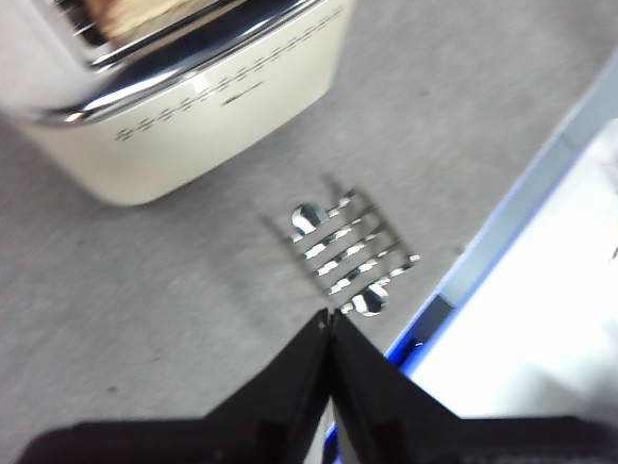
Q: Which is farther out, the rack located at 348,252 or the toaster located at 195,111?
A: The rack
Q: 110 cm — is pixel 570,266 closer than that to the camera? (yes/no)
A: Yes
Q: Which is farther from the spot the photo was taken from, pixel 366,288 or pixel 555,56?
A: Pixel 555,56
Q: I'm wondering how far the toaster located at 195,111 is from pixel 570,266.
A: About 37.5 cm
Q: Give me the depth of pixel 513,287.
A: About 45.0 cm
Q: For this image, determine the depth of pixel 269,152.
A: About 44.9 cm
Q: How far is the rack located at 348,252 to pixel 611,3?
A: About 43.0 cm
